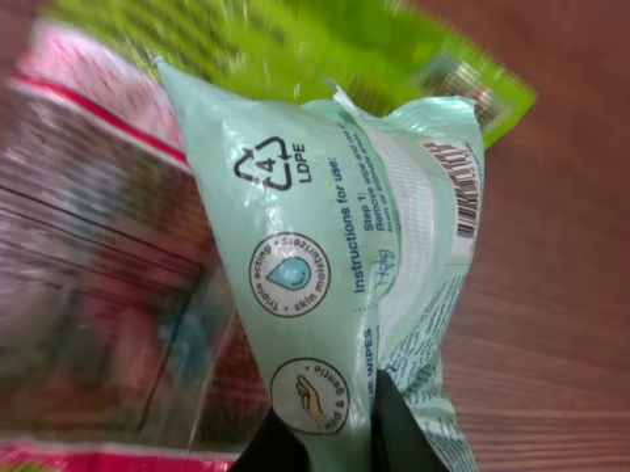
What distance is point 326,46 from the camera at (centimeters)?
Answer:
14.6 cm
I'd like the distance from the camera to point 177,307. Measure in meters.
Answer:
0.137 m
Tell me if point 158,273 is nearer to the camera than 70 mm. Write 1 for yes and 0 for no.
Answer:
0
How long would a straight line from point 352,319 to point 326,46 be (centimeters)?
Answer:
11.1 cm
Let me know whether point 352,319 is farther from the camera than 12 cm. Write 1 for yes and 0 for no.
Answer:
0
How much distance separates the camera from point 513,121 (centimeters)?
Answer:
18.4 cm
